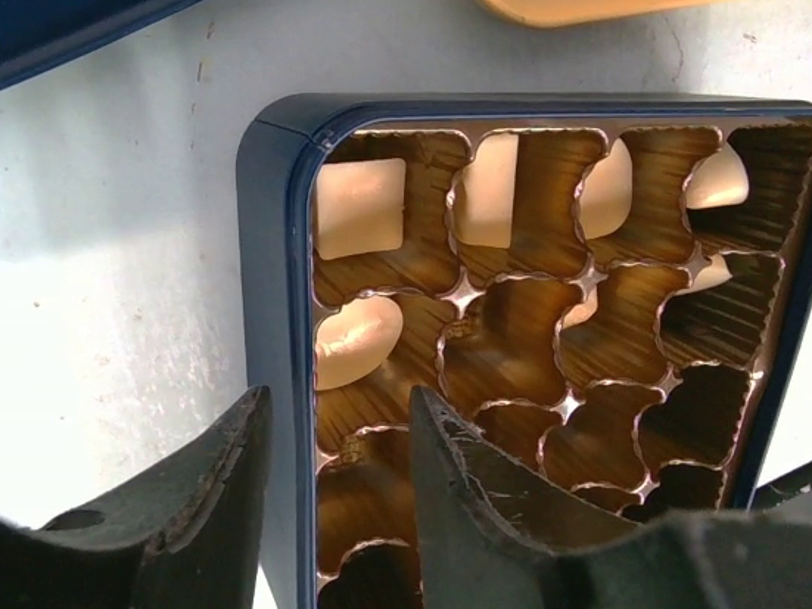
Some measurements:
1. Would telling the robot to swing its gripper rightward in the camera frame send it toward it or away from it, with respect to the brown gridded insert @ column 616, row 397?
toward it
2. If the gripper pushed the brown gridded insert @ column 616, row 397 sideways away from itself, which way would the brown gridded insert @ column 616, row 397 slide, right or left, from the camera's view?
right
